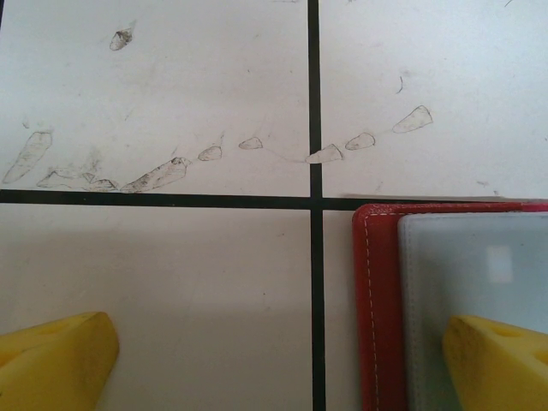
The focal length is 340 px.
range to the spot at pixel (322, 80) ... 11.3 cm
camera-to-spot at pixel (110, 275) distance ... 9.6 cm
sensor-to-spot at pixel (381, 358) distance ... 9.8 cm
Distance (the spot at pixel (110, 275), the spot at pixel (57, 301)) ... 1.5 cm
distance camera to the spot at pixel (273, 192) ... 10.6 cm
depth at the spot at pixel (158, 135) ... 10.4 cm
the spot at pixel (381, 358) ↔ the spot at pixel (158, 135) distance ... 9.4 cm
